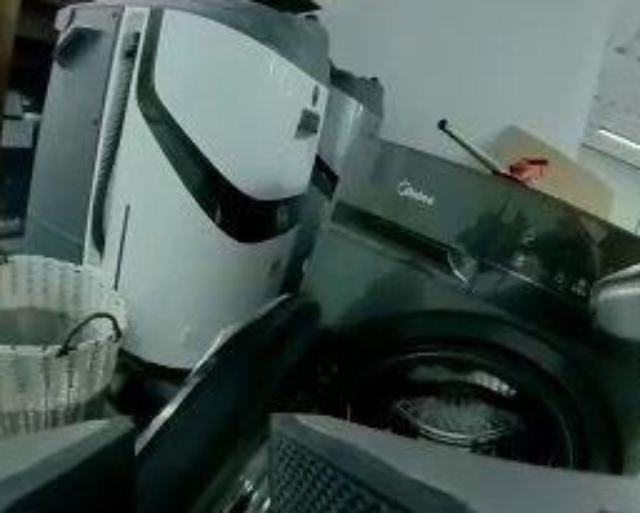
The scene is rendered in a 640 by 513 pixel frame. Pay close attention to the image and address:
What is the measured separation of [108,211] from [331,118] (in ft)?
2.960

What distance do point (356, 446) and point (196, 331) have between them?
2.559ft

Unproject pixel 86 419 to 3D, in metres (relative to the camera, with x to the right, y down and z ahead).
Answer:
(-0.430, 0.328, 0.604)

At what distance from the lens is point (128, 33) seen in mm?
633

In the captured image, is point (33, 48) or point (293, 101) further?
point (33, 48)

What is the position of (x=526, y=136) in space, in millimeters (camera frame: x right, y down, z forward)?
(928, -504, 1629)

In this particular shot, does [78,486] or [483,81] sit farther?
[483,81]

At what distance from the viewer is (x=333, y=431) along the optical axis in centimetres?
8.7

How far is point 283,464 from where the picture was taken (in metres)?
0.094

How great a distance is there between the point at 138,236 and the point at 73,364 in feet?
0.989

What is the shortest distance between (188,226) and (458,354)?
1.701 ft

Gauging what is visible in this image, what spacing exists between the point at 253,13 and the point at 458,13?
136.3 cm

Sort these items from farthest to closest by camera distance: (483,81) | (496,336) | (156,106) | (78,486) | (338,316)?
(483,81), (156,106), (338,316), (496,336), (78,486)

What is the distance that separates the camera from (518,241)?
17.06 inches

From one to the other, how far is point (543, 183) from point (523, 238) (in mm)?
938

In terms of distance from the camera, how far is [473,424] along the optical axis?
0.921 meters

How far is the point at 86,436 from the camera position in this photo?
75mm

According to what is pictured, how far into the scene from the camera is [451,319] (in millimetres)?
476

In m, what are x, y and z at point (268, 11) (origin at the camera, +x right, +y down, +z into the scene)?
(-0.078, -0.490, 0.671)

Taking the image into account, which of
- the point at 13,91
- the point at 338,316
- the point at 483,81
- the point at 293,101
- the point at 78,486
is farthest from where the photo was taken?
the point at 483,81

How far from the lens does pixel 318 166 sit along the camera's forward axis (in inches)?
54.12

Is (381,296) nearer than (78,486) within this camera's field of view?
No

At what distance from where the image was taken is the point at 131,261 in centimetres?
72.9
